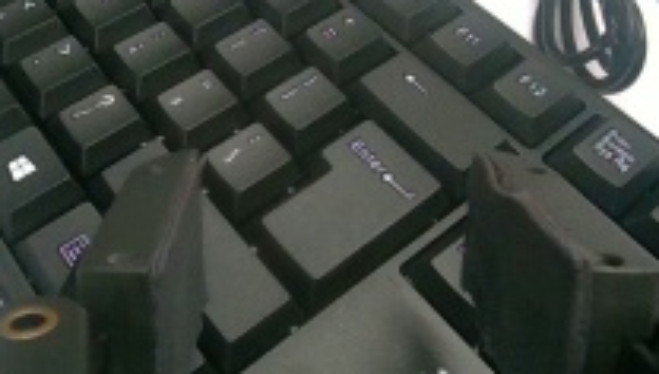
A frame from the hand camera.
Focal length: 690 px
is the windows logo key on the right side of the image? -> No, it's on the left.
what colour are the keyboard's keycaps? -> The keycaps are black.
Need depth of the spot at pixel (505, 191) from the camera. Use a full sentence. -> Along the camera's viewing axis, the spot at pixel (505, 191) is 9.0 centimetres out.
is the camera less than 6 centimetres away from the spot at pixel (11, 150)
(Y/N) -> N
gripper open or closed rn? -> Open.
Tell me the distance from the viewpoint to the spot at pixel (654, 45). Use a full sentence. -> The camera sees the spot at pixel (654, 45) at a depth of 19.8 centimetres.
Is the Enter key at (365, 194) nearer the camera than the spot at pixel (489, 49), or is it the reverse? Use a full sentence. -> When the Enter key at (365, 194) and the spot at pixel (489, 49) are compared by distance to the camera, the closer is the Enter key at (365, 194).
